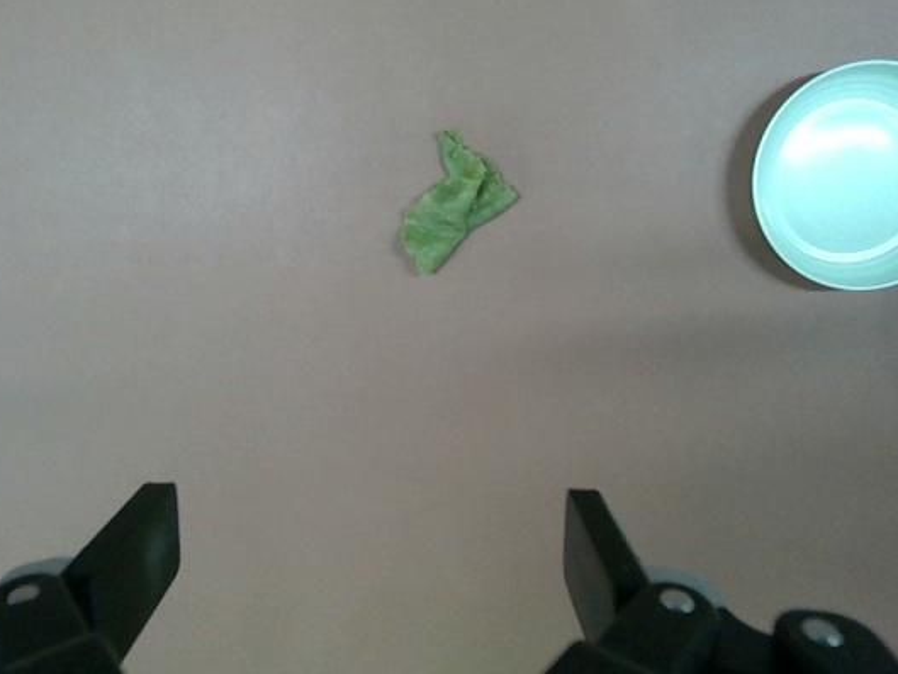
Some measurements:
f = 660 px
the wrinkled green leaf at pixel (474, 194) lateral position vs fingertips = right: 6.3 centimetres
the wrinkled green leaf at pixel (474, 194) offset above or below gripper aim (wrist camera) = up: 9.5 centimetres
